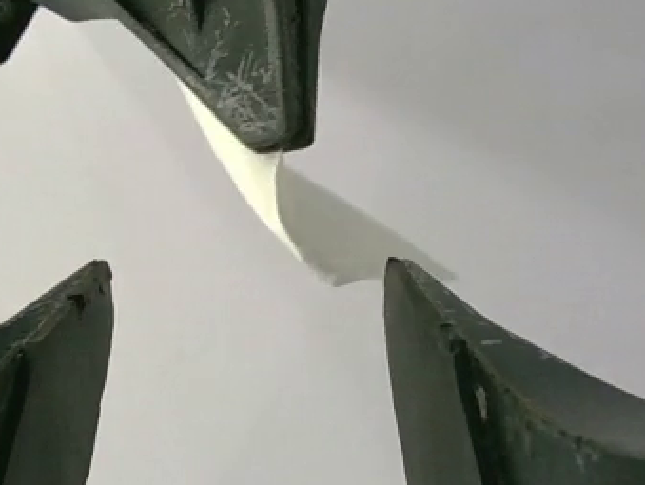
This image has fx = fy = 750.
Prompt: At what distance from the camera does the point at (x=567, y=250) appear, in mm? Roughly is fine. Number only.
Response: 717

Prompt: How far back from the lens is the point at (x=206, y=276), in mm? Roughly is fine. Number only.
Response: 769

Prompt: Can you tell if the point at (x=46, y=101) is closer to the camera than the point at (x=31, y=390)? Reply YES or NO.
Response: NO

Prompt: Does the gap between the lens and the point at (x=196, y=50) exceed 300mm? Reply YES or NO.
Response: NO

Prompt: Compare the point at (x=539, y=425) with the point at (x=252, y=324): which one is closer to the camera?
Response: point at (x=539, y=425)

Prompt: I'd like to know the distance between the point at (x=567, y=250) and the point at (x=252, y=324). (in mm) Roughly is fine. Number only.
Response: 308

